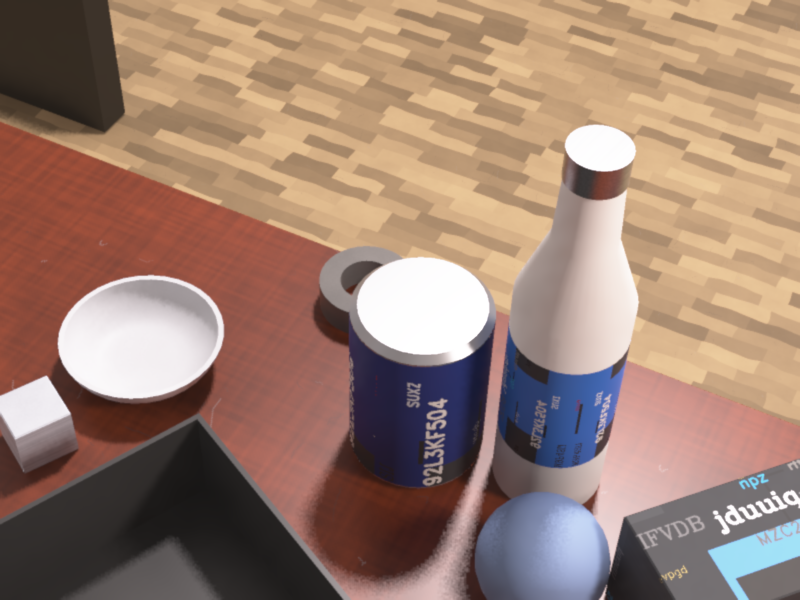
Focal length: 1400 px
**Question:** distance from camera to the can at [419, 370] (inches)?
**Answer:** The can at [419, 370] sits about 26.8 in away.

**Question:** distance from camera to the bottle at [569, 329] (inches)?
**Answer:** The bottle at [569, 329] sits about 25.4 in away.

**Question:** distance from camera to the bowl at [141, 338] (inches)?
**Answer:** The bowl at [141, 338] sits about 32.4 in away.

**Question:** distance from camera to the ball at [542, 551] (inches)?
**Answer:** The ball at [542, 551] sits about 25.9 in away.

